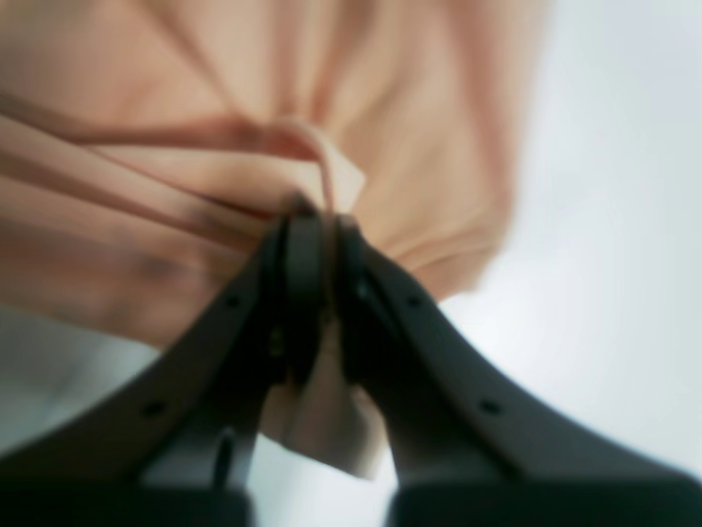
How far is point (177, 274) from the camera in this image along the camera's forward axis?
0.131 meters

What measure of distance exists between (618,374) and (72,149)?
0.871ft

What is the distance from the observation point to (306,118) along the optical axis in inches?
5.16

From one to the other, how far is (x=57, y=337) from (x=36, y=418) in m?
0.038

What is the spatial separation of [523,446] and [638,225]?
0.670 ft

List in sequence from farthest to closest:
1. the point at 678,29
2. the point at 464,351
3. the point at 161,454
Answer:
the point at 678,29
the point at 464,351
the point at 161,454

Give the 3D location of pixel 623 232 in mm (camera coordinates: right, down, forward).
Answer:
(136, -16, 210)

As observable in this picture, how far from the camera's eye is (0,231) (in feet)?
0.397

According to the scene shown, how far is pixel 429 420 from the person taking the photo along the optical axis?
6.8cm

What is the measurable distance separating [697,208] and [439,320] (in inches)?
8.41

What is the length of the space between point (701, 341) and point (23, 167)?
0.317 metres

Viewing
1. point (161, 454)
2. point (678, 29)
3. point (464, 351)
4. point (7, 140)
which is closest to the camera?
point (161, 454)

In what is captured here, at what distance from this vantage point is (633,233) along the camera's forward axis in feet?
0.691

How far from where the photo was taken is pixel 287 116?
0.425 ft

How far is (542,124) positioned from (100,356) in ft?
0.709

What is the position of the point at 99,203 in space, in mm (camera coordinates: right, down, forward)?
(-81, -19, 124)

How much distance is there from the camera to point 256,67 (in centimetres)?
12.6

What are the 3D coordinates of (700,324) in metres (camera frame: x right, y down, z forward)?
(0.185, 0.033, 0.224)

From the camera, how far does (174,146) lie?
0.412ft

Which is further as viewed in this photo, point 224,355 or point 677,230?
point 677,230

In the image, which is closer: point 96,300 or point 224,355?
point 224,355

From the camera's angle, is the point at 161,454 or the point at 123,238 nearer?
the point at 161,454

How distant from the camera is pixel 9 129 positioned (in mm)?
116
